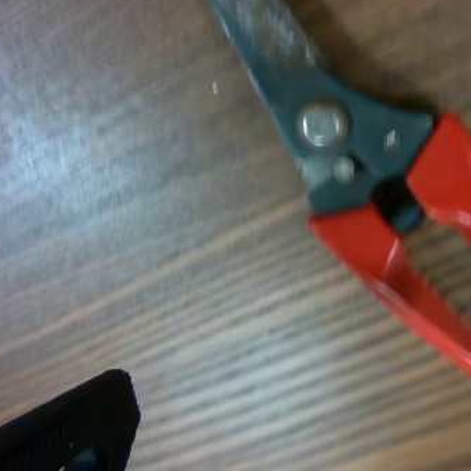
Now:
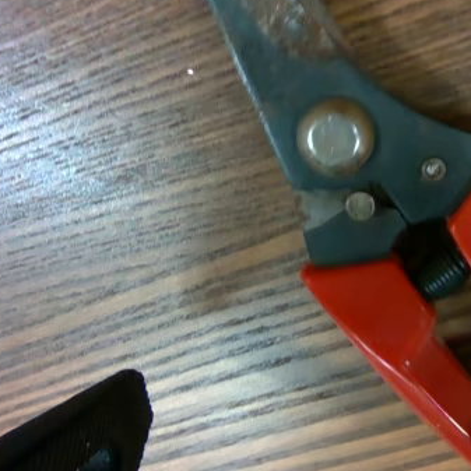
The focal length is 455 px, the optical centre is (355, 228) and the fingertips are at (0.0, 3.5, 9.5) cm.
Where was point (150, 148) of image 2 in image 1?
[192, 148]
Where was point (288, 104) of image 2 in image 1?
[288, 103]
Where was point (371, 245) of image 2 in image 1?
[354, 197]
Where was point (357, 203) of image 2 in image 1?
[341, 170]
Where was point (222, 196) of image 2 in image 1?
[247, 176]
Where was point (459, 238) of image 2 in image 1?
[413, 185]
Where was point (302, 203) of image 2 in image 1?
[303, 174]
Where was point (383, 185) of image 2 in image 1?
[358, 154]
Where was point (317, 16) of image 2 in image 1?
[302, 41]
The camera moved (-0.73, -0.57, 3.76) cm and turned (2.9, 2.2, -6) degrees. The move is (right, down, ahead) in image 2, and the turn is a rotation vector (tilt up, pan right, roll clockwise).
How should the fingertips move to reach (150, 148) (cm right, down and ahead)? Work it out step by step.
Same point in image 1: (192, 148)
Lens distortion: small
Without the rotation = (192, 148) rotated by (-2.9, -2.2, 6) degrees = (182, 153)
Disparity in x = 182 − 150 = 32 px
Pixels from centre = 182 − 355 = -173 px
Depth = (focal length × move right − pixels from centre × move ahead) ÷ disparity = (455 × (-0.73) − (-173) × 3.76) ÷ 32 = (-332.15 − (-650.48)) ÷ 32 = 318.33 ÷ 32 = 9.9 cm
Right of the camera = (x − centre x) × depth ÷ focal length = (150 − 355) × 9.9 ÷ 455 = -4.5 cm
Down from the camera = (y − centre y) × depth ÷ focal length = (148 − 228) × 9.9 ÷ 455 = -1.7 cm
Offset = (right, down, depth) − fingertips = (-4.5, -1.7, 9.9) − (0.0, 3.5, 9.5) = (-4.5, -5.2, 0.4) cm
Between the fingers? no
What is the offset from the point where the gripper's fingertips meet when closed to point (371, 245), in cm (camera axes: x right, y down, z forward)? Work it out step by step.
Same point in image 1: (354, 197)
Lens distortion: small
Without the rotation = (354, 197) rotated by (-2.9, -2.2, 6) degrees = (339, 219)
Disparity in x = 339 − 371 = -32 px
Pixels from centre = 339 − 355 = -16 px
Depth = (focal length × move right − pixels from centre × move ahead) ÷ disparity = (455 × (-0.73) − (-16) × 3.76) ÷ (-32) = (-332.15 − (-60.16)) ÷ (-32) = -271.99 ÷ (-32) = 8.5 cm
Right of the camera = (x − centre x) × depth ÷ focal length = (371 − 355) × 8.5 ÷ 455 = 0.3 cm
Down from the camera = (y − centre y) × depth ÷ focal length = (245 − 228) × 8.5 ÷ 455 = 0.3 cm
Offset = (right, down, depth) − fingertips = (0.3, 0.3, 8.5) − (0.0, 3.5, 9.5) = (0.3, -3.2, -1.0) cm
Between the fingers? no
